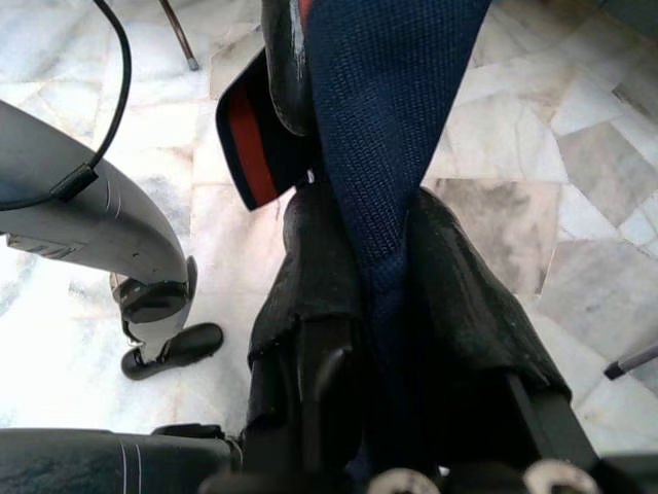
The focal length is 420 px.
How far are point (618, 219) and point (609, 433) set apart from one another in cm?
50.5

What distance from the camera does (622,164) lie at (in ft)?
3.594

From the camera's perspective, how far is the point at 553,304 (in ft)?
2.986

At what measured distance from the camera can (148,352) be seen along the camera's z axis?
63.8cm

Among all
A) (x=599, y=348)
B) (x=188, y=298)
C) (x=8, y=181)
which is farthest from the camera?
(x=599, y=348)

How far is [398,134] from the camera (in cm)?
6.4

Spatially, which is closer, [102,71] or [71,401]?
[71,401]

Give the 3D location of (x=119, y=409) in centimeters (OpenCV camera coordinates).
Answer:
(-37.3, 29.9, 73.7)

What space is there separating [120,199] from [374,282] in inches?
12.88

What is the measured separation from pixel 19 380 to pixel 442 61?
93.2 cm

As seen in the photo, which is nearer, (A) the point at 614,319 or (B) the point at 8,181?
(B) the point at 8,181

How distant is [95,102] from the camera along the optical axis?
3.363 ft

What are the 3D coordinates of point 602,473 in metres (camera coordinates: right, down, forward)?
(0.041, 0.035, 0.062)

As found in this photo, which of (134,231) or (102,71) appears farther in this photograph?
(102,71)

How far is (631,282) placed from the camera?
3.112ft

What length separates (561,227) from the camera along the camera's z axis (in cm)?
99.6

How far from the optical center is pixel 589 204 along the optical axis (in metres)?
1.032

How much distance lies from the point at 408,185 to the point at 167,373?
0.810 meters

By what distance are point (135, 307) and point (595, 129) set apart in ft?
4.043

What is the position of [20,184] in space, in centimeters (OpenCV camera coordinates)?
(-19.7, -3.5, 26.5)

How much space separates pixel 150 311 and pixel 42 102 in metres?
0.852

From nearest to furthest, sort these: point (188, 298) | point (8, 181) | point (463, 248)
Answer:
point (463, 248), point (8, 181), point (188, 298)

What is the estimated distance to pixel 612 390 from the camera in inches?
33.04
